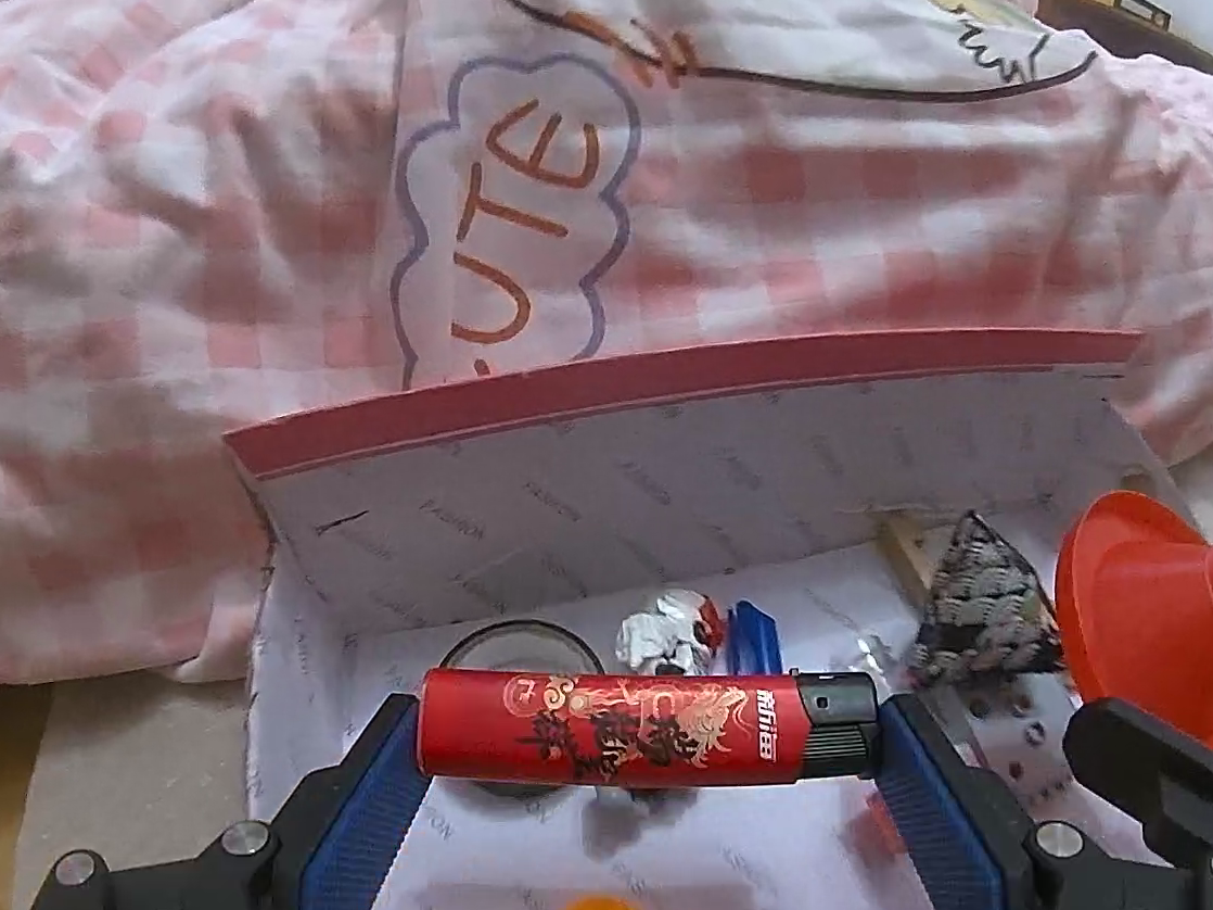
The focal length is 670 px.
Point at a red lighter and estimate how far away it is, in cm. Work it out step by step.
Location: (626, 729)
Opposite edges: (645, 789), (648, 676)
Size in pixels = √((648 - 645)² + (789 - 676)²) = 113 px
Real size ≈ 1.9 cm
Depth = focal length × real size / size in pixels = 670 × 1.9 / 113 = 11.3 cm
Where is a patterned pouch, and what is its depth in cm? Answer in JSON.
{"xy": [984, 620], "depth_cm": 16.1}
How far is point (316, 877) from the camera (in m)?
0.065
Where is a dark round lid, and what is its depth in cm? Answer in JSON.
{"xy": [518, 653], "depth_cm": 18.0}
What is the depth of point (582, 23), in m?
0.159
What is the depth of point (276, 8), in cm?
17.8
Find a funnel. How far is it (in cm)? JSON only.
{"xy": [1163, 626], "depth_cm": 9.7}
